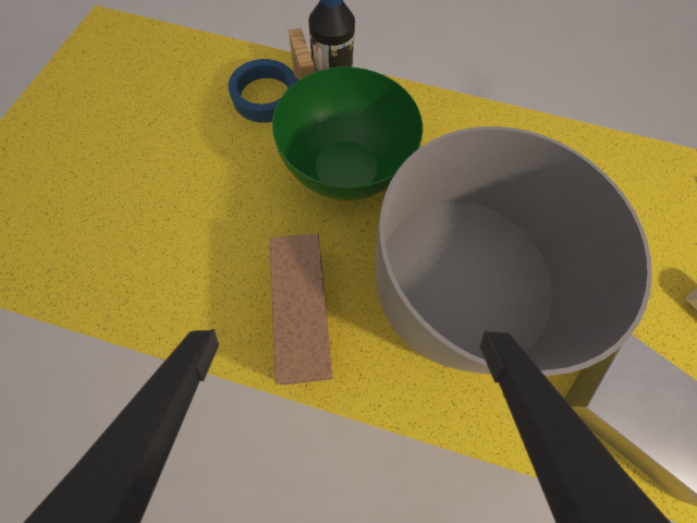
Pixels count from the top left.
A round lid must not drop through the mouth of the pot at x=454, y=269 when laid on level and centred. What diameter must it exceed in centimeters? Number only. 23.3
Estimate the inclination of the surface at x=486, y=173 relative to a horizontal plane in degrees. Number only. 85
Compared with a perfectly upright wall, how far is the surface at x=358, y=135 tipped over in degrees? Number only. 47
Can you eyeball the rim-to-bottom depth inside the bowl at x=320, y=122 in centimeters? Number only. 8.5
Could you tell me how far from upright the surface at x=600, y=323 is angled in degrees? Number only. 3
